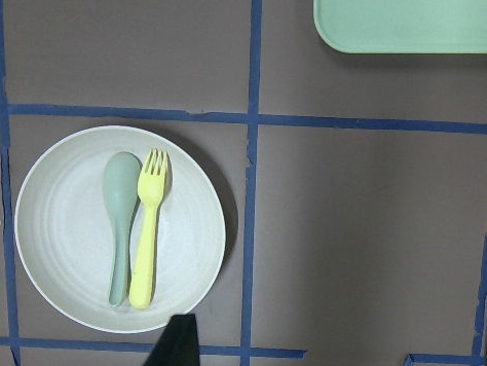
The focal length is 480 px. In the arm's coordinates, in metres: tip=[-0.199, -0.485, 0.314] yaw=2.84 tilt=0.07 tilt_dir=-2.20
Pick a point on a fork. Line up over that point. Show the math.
Fork: at (155, 167)
Where the gripper would land: (318, 205)
Offset right in the picture ≈ -0.152 m
Offset up in the picture ≈ 0.041 m
Picture right, in the arm's axes = (cos(yaw), sin(yaw)) = (cos(2.84), sin(2.84)) = (-0.955, 0.297)
Picture up, in the arm's axes = (-sin(yaw), cos(yaw)) = (-0.297, -0.955)
Move = offset right × picture right + offset up × picture up = -0.152 × (-0.955, 0.297) + 0.041 × (-0.297, -0.955) = (0.133, -0.084) m
Target = tip + move = (-0.199, -0.485) + (0.133, -0.084) = (-0.066, -0.569) m
Length of the move = √(0.133² + (-0.084)²) = 0.157 m
Lined up before moving (within 0.02 m)? 0.157 ≥ 0.02, so no
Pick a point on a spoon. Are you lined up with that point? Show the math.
Spoon: at (118, 185)
Where the gripper would land: (318, 205)
Offset right in the picture ≈ -0.187 m
Offset up in the picture ≈ 0.023 m
Picture right, in the arm's axes = (cos(yaw), sin(yaw)) = (cos(2.84), sin(2.84)) = (-0.955, 0.297)
Picture up, in the arm's axes = (-sin(yaw), cos(yaw)) = (-0.297, -0.955)
Move = offset right × picture right + offset up × picture up = -0.187 × (-0.955, 0.297) + 0.023 × (-0.297, -0.955) = (0.172, -0.078) m
Target = tip + move = (-0.199, -0.485) + (0.172, -0.078) = (-0.027, -0.563) m
Length of the move = √(0.172² + (-0.078)²) = 0.189 m
Lined up (within 0.02 m)? 0.189 ≥ 0.02, so no
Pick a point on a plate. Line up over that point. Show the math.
Plate: at (64, 235)
Where the gripper would land: (318, 205)
Offset right in the picture ≈ -0.250 m
Offset up in the picture ≈ -0.027 m
Picture right, in the arm's axes = (cos(yaw), sin(yaw)) = (cos(2.84), sin(2.84)) = (-0.955, 0.297)
Picture up, in the arm's axes = (-sin(yaw), cos(yaw)) = (-0.297, -0.955)
Move = offset right × picture right + offset up × picture up = -0.250 × (-0.955, 0.297) + (-0.027) × (-0.297, -0.955) = (0.247, -0.048) m
Target = tip + move = (-0.199, -0.485) + (0.247, -0.048) = (0.048, -0.533) m
Length of the move = √(0.247² + (-0.048)²) = 0.252 m
Lined up before moving (within 0.02 m)? 0.252 ≥ 0.02, so no
